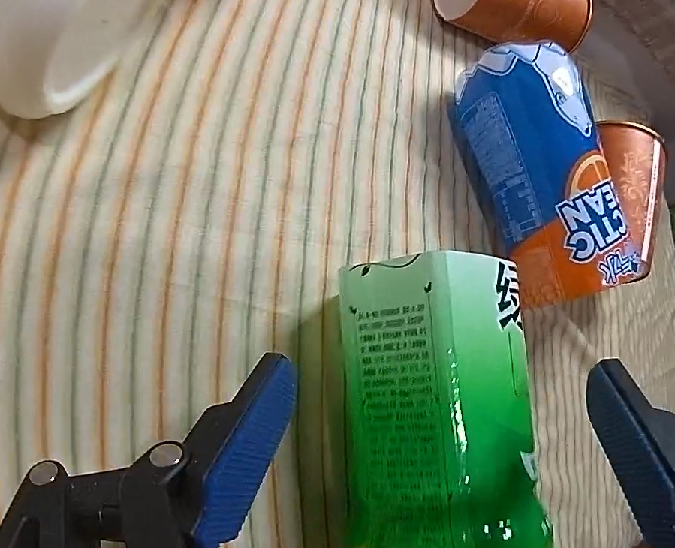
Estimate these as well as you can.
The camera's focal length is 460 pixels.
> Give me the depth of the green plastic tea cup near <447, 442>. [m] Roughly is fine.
0.11 m
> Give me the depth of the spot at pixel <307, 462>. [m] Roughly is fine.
0.15 m
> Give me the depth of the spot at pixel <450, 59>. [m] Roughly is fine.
0.24 m
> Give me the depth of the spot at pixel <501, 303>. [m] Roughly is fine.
0.13 m
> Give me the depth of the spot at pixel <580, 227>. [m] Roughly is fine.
0.18 m
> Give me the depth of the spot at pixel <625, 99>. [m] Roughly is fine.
0.37 m
